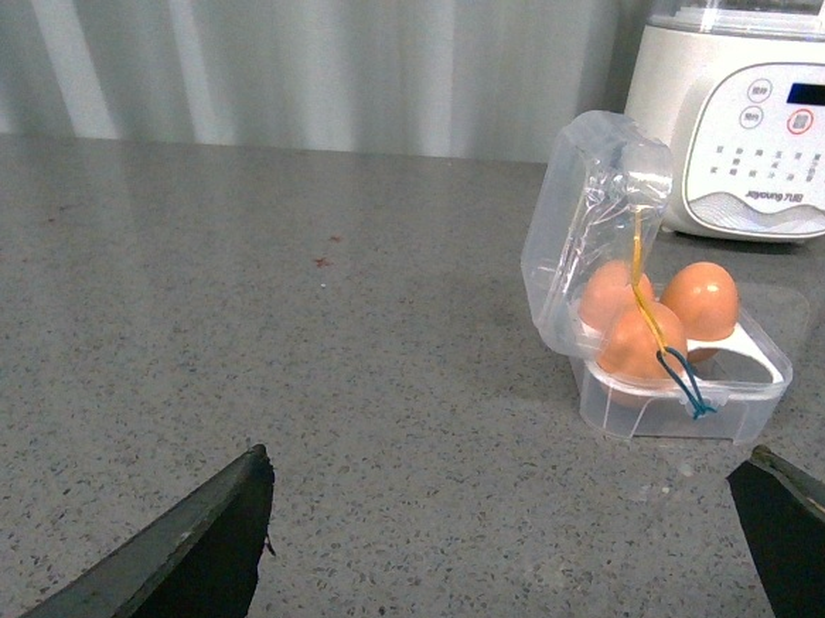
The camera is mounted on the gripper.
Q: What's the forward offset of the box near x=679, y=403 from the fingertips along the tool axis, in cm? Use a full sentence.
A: The forward offset of the box near x=679, y=403 from the gripper's fingertips along the approach axis is 13.2cm.
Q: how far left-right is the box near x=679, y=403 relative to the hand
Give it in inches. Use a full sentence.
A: Measured left/right from the fingertips, the box near x=679, y=403 sits 3.7in to the right.
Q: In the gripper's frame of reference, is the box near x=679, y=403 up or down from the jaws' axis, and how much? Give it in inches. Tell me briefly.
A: The gripper should go 3.2in down.
